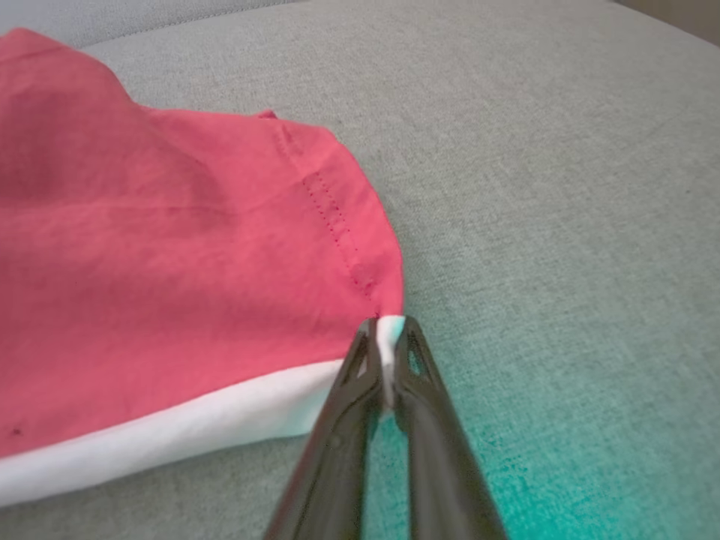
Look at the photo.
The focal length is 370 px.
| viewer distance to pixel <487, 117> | 17 centimeters |
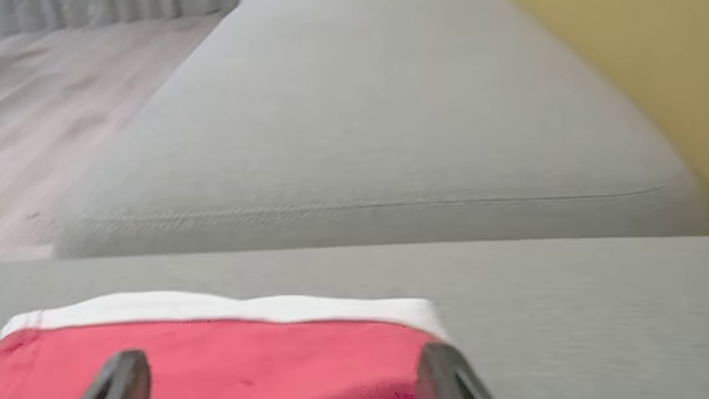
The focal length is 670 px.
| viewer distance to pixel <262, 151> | 60 centimeters |
